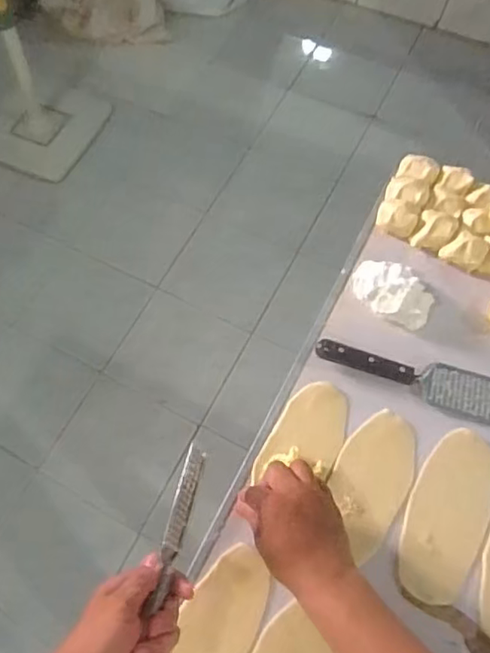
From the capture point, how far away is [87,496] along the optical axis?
142.4 cm

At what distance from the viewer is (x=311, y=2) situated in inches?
90.50

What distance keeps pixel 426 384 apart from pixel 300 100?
1.555 metres

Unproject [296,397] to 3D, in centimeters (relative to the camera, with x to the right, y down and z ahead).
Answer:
(5.2, 8.3, 68.2)

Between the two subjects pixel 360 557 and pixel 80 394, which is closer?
pixel 360 557

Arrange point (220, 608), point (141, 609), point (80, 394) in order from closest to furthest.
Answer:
point (141, 609) < point (220, 608) < point (80, 394)

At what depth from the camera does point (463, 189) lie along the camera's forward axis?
81.3cm

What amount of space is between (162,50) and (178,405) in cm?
128.7

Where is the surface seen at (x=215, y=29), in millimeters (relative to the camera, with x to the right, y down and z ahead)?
(-132, -1119, 2172)

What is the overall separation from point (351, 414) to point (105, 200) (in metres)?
1.358

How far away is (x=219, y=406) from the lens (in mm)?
1527

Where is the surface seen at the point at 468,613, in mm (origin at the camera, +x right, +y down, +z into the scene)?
(211, 282, 600)

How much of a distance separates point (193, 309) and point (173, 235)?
27.2 cm

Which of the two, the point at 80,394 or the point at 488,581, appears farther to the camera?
the point at 80,394

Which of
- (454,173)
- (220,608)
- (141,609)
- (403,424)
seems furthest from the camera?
(454,173)

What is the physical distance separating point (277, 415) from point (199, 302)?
1.018m

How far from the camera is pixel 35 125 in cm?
191.3

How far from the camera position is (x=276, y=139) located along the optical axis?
191.2 centimetres

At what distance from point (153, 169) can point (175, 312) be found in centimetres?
52.6

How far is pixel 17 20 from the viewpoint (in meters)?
2.023

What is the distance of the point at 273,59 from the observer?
2068mm

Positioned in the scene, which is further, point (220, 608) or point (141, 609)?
point (220, 608)

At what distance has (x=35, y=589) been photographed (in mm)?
1330
